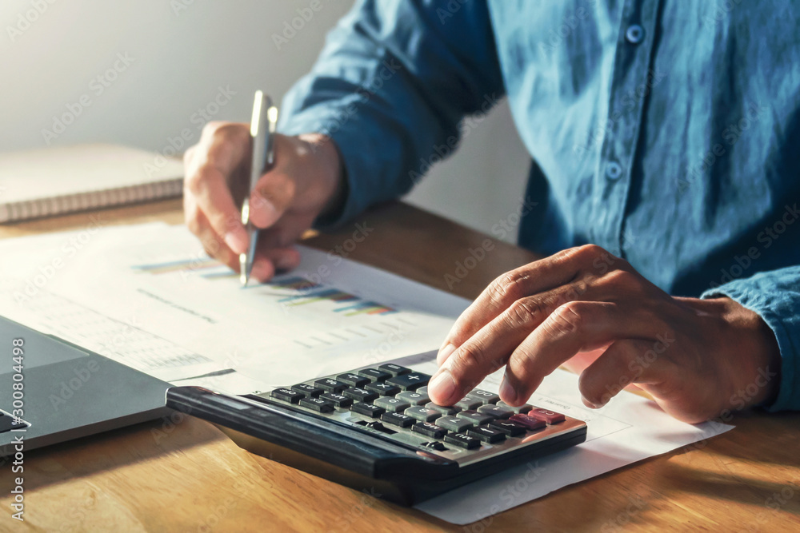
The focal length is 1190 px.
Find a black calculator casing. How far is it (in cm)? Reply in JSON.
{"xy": [349, 447], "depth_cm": 47.8}
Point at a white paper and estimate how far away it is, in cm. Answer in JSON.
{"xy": [574, 463], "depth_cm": 52.8}
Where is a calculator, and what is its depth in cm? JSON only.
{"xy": [384, 429], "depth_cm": 51.8}
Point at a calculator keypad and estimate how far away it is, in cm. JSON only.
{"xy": [418, 415], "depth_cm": 52.8}
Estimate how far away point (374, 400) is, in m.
0.546
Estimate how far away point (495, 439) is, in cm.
51.3
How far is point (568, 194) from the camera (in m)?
0.926
